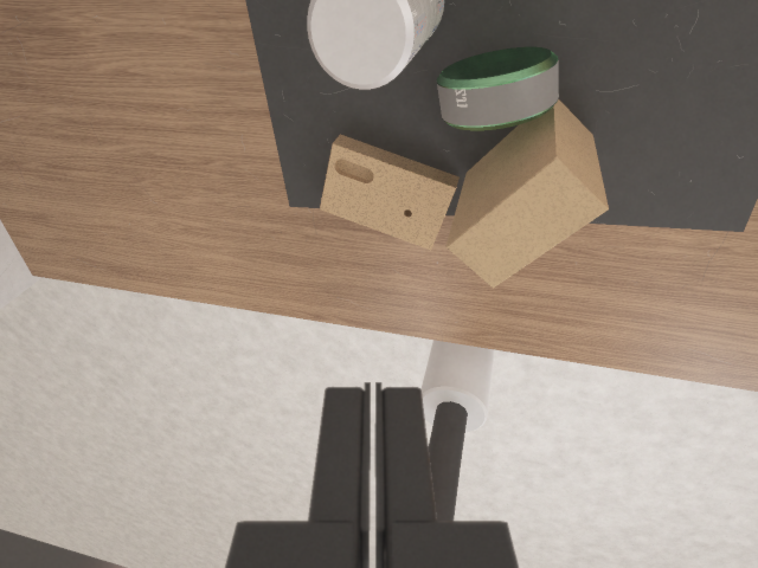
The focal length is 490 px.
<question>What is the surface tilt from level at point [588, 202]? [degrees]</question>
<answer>0°.</answer>
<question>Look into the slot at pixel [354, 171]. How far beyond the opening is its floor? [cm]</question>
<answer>0.7 centimetres.</answer>
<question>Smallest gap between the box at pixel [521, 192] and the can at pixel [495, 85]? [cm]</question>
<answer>0.5 centimetres.</answer>
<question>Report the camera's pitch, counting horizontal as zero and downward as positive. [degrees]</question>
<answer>50°.</answer>
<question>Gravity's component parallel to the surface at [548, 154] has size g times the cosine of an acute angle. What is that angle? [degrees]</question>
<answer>1°.</answer>
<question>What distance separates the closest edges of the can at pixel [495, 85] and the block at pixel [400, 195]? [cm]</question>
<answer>6.5 centimetres.</answer>
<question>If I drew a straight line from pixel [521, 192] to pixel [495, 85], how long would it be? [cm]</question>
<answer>7.3 centimetres.</answer>
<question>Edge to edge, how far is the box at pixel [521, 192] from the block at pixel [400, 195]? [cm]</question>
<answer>0.8 centimetres.</answer>
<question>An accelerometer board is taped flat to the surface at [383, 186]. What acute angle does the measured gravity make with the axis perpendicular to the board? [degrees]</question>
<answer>0°.</answer>
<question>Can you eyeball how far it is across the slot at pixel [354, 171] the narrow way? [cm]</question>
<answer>1.6 centimetres.</answer>
